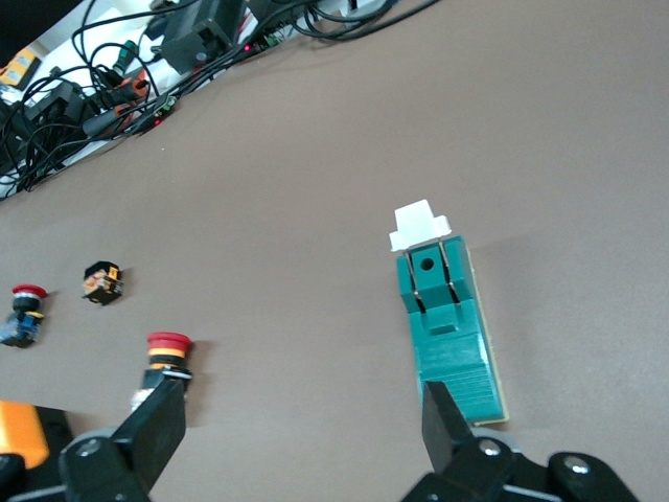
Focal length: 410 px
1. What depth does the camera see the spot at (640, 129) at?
Estimated at 276 mm.
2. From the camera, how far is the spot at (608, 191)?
267 mm, roughly.
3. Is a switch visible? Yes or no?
yes
